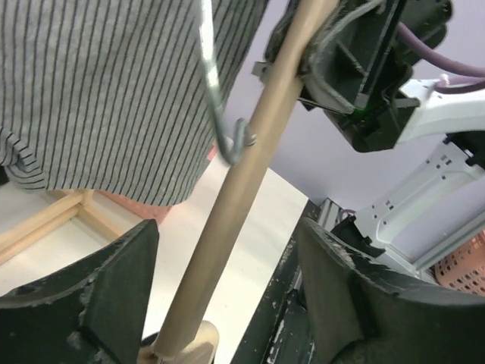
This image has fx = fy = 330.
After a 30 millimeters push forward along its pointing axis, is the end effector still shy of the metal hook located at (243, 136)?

No

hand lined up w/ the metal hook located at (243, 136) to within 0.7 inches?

No

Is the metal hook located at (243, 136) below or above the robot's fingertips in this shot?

Above

